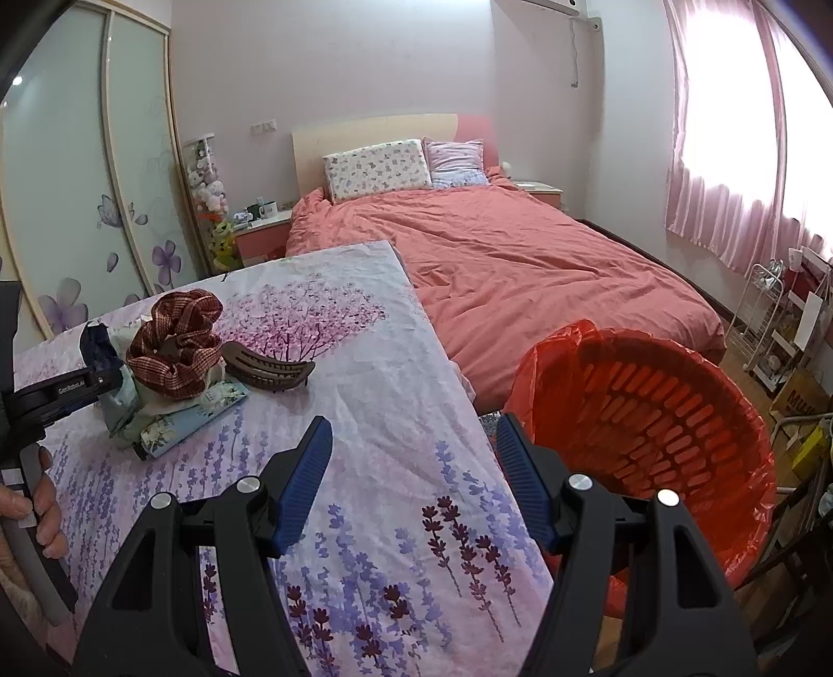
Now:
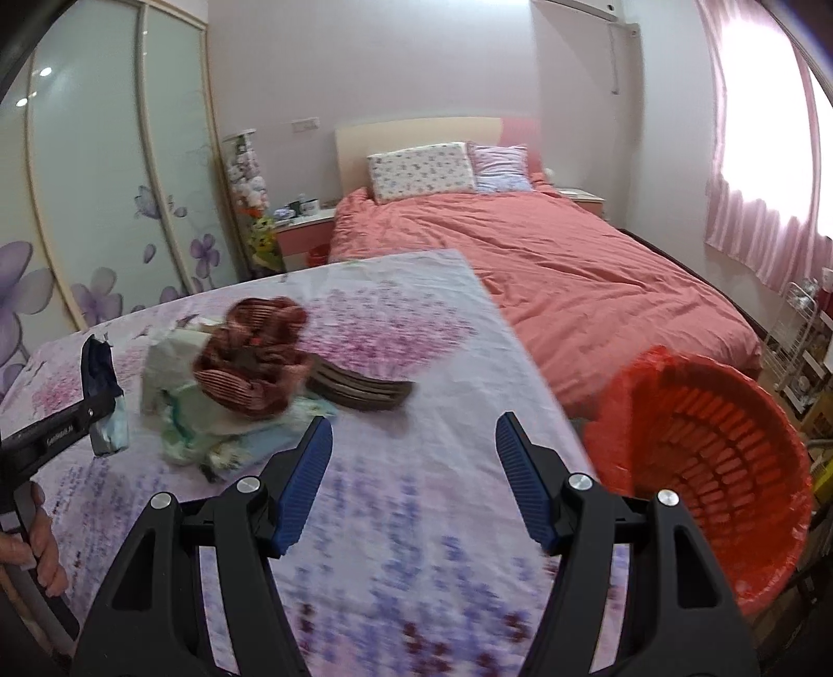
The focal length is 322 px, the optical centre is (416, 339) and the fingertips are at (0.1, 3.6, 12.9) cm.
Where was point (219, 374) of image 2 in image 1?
[146, 360]
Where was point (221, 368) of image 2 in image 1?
[147, 355]
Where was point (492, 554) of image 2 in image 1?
[374, 525]
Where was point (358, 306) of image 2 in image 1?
[284, 299]
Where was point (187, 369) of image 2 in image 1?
[124, 359]
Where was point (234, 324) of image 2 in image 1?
[158, 316]
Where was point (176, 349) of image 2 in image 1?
[119, 344]
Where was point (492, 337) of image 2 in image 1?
[402, 319]
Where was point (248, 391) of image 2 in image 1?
[168, 374]
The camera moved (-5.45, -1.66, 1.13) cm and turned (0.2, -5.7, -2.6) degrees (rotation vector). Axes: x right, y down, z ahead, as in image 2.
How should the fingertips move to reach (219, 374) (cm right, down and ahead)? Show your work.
Same point in image 1: (146, 360)
Lens distortion: too large to triangulate
Estimated depth ≈ 19.3 cm
Right of the camera ≈ -13.8 cm
Down from the camera ≈ 2.5 cm
Offset = (right, down, depth) - fingertips = (-13.8, 2.5, 19.3) - (0.1, 3.6, 12.9) = (-13.9, -1.1, 6.4) cm
Between the fingers? no
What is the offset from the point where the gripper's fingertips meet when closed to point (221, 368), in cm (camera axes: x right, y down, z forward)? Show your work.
Same point in image 1: (147, 355)
Lens distortion: too large to triangulate
Estimated depth ≈ 19.6 cm
Right of the camera ≈ -13.7 cm
Down from the camera ≈ 2.0 cm
Offset = (right, down, depth) - fingertips = (-13.7, 2.0, 19.6) - (0.1, 3.6, 12.9) = (-13.8, -1.6, 6.7) cm
Between the fingers? no
